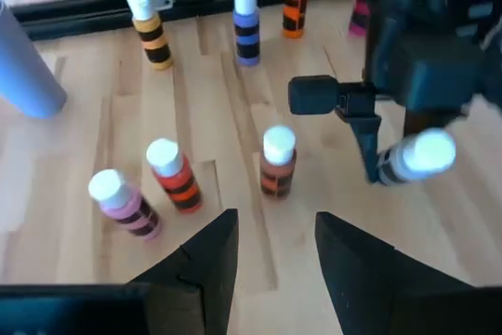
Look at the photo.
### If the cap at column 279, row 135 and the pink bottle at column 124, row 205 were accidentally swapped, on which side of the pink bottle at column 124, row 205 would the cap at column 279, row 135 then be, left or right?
left

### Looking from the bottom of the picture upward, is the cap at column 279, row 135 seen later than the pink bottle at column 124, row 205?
yes

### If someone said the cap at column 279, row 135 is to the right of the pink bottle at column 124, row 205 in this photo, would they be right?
yes

